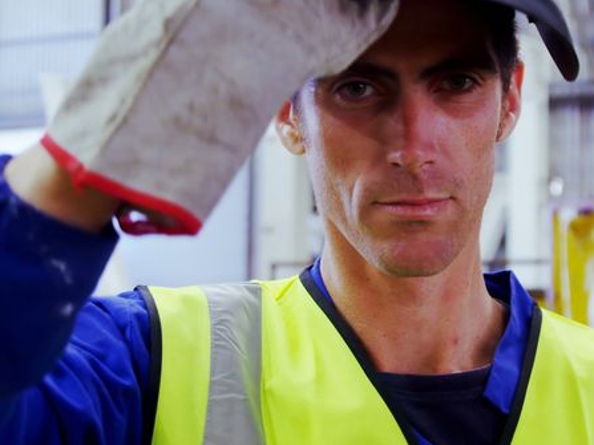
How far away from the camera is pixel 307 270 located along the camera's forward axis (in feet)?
6.37

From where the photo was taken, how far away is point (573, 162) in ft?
53.6

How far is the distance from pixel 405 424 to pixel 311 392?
0.13 meters

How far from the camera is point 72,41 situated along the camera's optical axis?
1921cm

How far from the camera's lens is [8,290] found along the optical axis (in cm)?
105

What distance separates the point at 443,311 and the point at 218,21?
0.88 meters

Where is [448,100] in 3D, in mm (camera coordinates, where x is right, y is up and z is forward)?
(188, 152, 1609)

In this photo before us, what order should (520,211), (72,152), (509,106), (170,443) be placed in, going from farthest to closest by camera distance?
(520,211) → (509,106) → (170,443) → (72,152)

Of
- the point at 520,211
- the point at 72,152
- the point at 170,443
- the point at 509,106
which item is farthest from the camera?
the point at 520,211

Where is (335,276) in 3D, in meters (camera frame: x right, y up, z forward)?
(0.05, -0.08, 1.85)

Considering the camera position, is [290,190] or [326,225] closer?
[326,225]

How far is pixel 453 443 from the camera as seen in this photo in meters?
1.73

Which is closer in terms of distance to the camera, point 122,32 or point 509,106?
point 122,32

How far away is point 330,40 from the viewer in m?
1.14

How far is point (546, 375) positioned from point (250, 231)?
1402 cm

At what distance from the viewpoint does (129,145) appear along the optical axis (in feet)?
3.39

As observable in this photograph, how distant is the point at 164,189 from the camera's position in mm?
1047

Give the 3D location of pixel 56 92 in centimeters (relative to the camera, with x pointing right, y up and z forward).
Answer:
(-225, 123, 1244)

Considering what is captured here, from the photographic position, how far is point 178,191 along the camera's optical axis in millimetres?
1056

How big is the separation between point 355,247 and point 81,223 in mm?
632

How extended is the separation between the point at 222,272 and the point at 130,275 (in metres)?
1.78

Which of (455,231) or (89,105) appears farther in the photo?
(455,231)

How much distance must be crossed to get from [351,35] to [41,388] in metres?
0.51
